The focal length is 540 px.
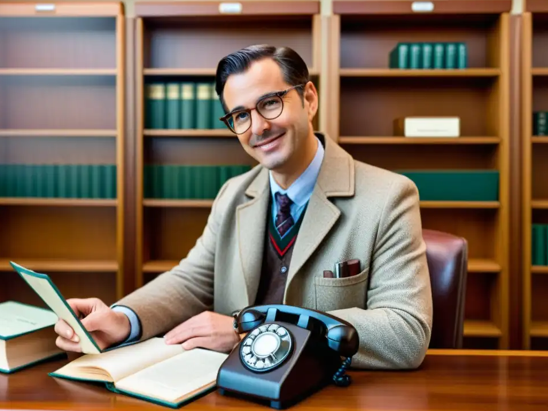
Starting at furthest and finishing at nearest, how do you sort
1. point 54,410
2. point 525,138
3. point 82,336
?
point 525,138 → point 82,336 → point 54,410

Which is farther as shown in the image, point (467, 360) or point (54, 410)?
point (467, 360)

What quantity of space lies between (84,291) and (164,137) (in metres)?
1.15

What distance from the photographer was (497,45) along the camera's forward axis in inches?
122

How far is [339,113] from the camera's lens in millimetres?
3358

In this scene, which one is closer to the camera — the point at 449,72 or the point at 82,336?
the point at 82,336

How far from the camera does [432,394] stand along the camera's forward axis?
3.15 feet

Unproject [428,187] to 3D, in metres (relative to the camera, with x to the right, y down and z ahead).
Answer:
(0.89, -0.10, 3.11)

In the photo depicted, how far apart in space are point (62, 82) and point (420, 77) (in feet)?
7.40

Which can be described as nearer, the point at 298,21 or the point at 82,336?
the point at 82,336

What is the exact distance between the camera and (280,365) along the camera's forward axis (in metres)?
0.91

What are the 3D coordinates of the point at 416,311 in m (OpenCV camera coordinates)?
(0.32, 0.24, 1.22)

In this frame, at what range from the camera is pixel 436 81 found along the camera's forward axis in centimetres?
331

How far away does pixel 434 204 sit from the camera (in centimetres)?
309

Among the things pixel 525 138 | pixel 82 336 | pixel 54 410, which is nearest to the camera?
pixel 54 410

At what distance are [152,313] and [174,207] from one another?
215 cm

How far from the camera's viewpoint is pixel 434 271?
59.0 inches

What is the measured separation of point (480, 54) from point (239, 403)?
3.05 metres

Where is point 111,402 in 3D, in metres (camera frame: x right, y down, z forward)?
(-0.27, 0.33, 0.90)

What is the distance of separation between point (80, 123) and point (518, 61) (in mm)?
2679

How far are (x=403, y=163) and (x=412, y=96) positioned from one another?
42 cm

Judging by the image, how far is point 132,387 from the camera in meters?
0.93

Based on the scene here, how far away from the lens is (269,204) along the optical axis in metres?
1.62
